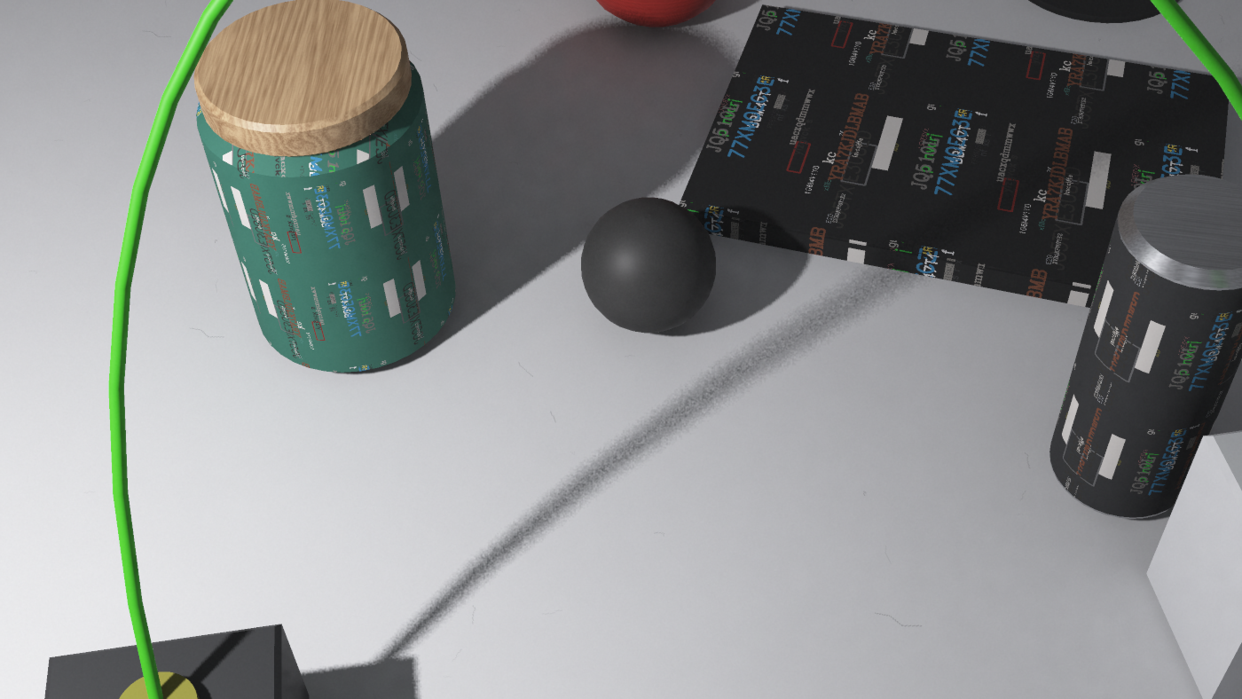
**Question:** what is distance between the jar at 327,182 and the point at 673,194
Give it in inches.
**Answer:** 7.9 inches

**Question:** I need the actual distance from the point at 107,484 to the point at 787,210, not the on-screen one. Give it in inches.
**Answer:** 12.3 inches

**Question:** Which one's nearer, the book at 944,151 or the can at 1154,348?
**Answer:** the can

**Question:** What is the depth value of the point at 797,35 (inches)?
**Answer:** 30.0 inches

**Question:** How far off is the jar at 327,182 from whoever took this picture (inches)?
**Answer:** 21.8 inches

